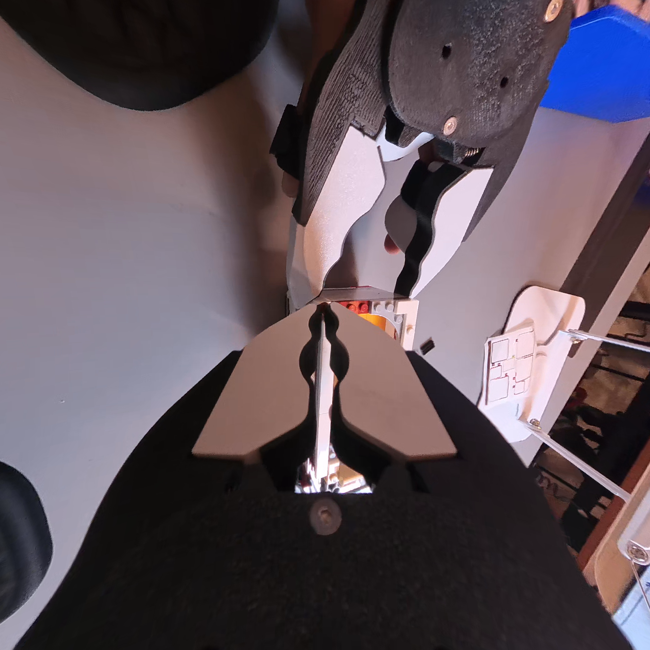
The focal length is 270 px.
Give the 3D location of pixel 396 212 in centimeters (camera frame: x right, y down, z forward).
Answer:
(4.9, -7.6, 18.4)

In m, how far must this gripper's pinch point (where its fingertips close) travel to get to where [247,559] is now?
0.111

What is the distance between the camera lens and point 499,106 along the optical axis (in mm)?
108

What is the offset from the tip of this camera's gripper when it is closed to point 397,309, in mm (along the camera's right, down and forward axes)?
(44, -1, 18)

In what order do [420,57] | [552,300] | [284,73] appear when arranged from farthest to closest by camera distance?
[552,300]
[284,73]
[420,57]

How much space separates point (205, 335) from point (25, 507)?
141mm

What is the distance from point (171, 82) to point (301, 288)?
118 millimetres

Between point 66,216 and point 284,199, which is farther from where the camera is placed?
point 284,199

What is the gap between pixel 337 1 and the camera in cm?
9.5

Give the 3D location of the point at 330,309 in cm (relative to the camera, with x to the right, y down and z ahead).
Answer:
(0.2, -0.7, 12.1)

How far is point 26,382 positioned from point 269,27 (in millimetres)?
236

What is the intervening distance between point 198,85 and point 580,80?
25.3cm

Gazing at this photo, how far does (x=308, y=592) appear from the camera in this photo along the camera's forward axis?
0.041 metres

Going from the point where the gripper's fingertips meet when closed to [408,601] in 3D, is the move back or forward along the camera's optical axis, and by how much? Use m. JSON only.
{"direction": "back", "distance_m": 0.104}

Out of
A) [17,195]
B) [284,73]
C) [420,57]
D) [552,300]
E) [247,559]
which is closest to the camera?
[247,559]

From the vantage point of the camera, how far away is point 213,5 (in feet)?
0.419

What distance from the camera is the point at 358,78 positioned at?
0.090 m

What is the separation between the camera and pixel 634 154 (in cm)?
33.7

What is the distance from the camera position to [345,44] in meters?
0.084

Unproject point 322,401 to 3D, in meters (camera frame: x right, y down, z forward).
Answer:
(-0.001, 0.044, 0.158)

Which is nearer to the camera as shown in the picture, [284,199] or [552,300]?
[284,199]

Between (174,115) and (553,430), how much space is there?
2.380 meters

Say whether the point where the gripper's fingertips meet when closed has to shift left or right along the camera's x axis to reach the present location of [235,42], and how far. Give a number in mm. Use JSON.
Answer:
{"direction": "left", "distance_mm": 45}

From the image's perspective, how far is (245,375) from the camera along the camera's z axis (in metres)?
0.086

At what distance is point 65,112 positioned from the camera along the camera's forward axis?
12.9 cm

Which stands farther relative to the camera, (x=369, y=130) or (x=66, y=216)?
(x=66, y=216)

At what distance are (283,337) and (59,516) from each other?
0.699 feet
